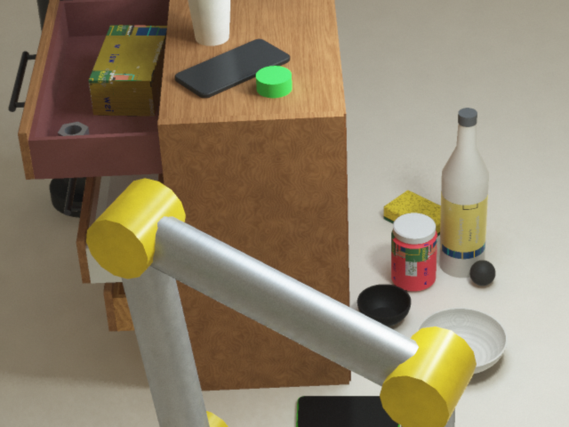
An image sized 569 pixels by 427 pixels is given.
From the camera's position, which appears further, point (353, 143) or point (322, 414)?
point (353, 143)

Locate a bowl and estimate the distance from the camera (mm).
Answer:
(384, 303), 2348 mm

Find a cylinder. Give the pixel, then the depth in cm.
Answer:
[274,82], 195.9 cm

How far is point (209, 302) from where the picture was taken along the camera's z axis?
2.107 meters

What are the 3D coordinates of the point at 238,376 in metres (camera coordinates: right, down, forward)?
(-0.070, 0.248, 2.193)

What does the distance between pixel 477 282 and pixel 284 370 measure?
38.6 centimetres

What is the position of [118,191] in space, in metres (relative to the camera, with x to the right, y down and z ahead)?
(-0.264, -0.035, 2.291)

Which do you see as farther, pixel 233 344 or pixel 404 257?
pixel 404 257

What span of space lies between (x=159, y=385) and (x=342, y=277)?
380 millimetres

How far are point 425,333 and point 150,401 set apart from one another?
65.8cm

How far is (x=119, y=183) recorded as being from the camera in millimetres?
2309

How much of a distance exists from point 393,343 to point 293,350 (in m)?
0.536

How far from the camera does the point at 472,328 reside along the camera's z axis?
2.276m

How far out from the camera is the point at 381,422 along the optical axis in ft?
6.975

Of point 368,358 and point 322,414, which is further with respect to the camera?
point 322,414

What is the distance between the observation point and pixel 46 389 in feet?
7.307

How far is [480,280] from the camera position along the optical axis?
7.751 feet

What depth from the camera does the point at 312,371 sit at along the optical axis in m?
2.190

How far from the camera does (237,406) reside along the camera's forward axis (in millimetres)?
2179
